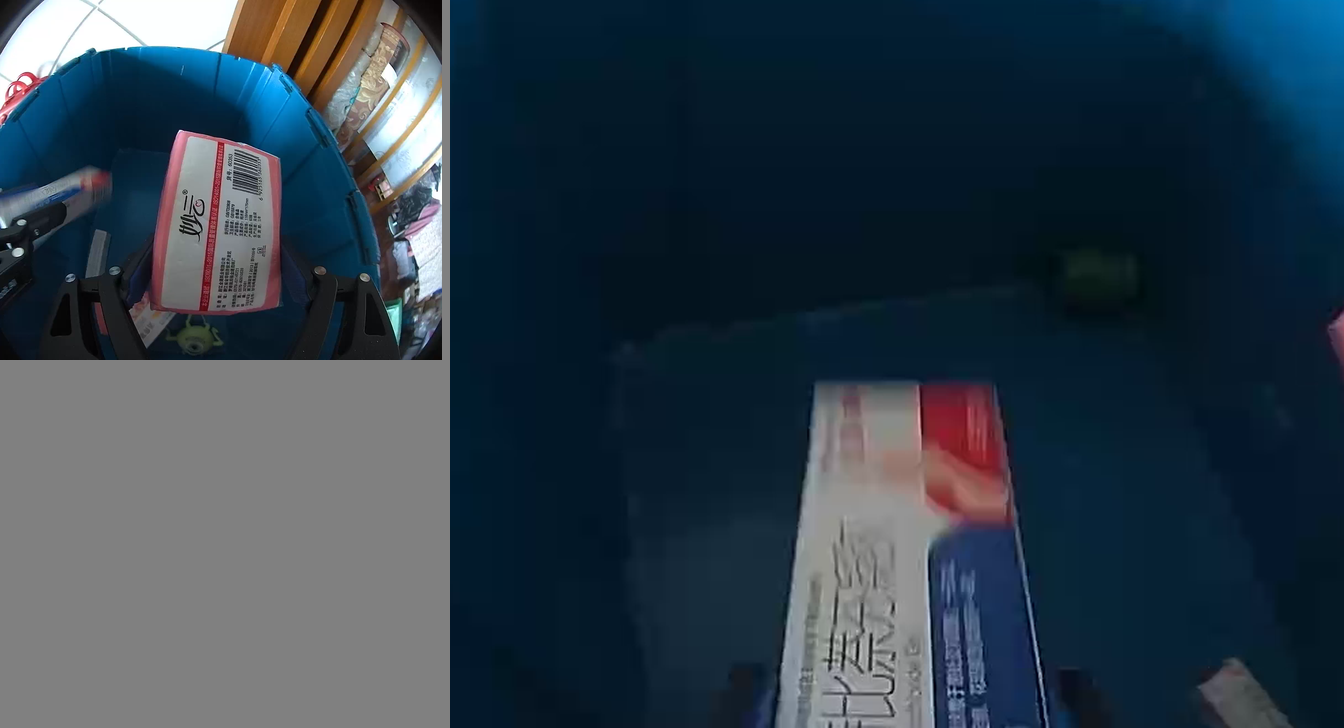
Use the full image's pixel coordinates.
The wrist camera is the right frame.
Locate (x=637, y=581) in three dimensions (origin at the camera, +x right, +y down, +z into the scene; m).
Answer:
(-0.124, 0.101, 0.373)

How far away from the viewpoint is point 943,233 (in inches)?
17.92

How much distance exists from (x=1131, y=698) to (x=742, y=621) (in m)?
0.185

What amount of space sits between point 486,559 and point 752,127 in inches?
9.28

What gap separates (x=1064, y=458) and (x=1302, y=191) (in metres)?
0.183

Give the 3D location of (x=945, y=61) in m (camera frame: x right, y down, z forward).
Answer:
(0.022, -0.142, 0.373)

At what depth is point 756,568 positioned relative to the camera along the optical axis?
38.4cm

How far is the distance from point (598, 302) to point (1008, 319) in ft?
0.754

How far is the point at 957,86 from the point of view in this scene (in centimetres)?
38.5

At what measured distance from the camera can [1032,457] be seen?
0.427 metres

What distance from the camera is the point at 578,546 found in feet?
1.007

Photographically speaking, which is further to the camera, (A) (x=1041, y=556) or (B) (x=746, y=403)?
(B) (x=746, y=403)

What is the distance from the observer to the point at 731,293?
0.454 meters

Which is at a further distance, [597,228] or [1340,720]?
[597,228]

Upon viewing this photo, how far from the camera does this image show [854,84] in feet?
1.222

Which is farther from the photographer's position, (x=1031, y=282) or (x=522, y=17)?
(x=1031, y=282)

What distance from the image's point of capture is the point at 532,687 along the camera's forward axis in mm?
224
